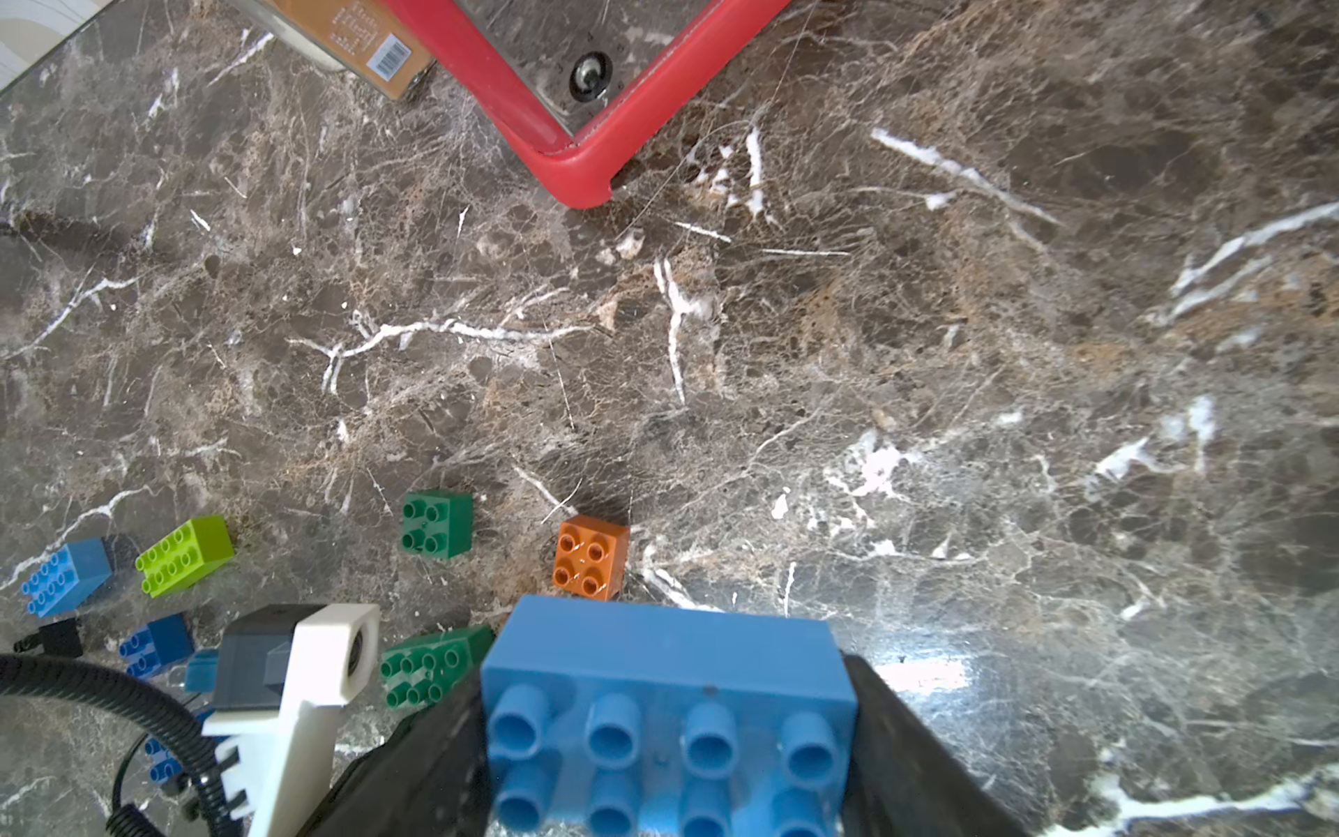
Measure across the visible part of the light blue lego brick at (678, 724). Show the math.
Real size ≈ 6.0 cm
Edge pixels: (486, 710), (850, 738)
Size in pixels = √((850 - 486)² + (738 - 710)²) = 365 px
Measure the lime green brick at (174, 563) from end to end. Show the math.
Real size ≈ 6.8 cm
Edge pixels: (142, 585), (226, 529)
Size in pixels = √((226 - 142)² + (585 - 529)²) = 101 px
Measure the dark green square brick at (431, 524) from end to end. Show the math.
Real size ≈ 3.9 cm
Edge pixels: (402, 524), (472, 526)
Size in pixels = √((472 - 402)² + (526 - 524)²) = 70 px
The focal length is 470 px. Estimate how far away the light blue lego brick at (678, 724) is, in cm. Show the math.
Distance = focal length × real size / size in pixels = 470 × 6.0 / 365 = 7.7 cm
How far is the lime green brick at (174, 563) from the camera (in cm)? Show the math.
Distance = focal length × real size / size in pixels = 470 × 6.8 / 101 = 31.6 cm
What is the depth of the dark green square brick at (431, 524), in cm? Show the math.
Distance = focal length × real size / size in pixels = 470 × 3.9 / 70 = 26.2 cm
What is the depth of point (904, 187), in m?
0.212
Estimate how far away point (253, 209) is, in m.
0.334
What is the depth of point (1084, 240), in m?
0.192
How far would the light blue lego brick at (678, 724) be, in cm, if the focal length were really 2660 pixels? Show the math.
Distance = focal length × real size / size in pixels = 2660 × 6.0 / 365 = 43.7 cm
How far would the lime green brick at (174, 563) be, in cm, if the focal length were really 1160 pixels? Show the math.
Distance = focal length × real size / size in pixels = 1160 × 6.8 / 101 = 78.1 cm
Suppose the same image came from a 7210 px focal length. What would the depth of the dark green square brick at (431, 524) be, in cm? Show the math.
Distance = focal length × real size / size in pixels = 7210 × 3.9 / 70 = 401.7 cm
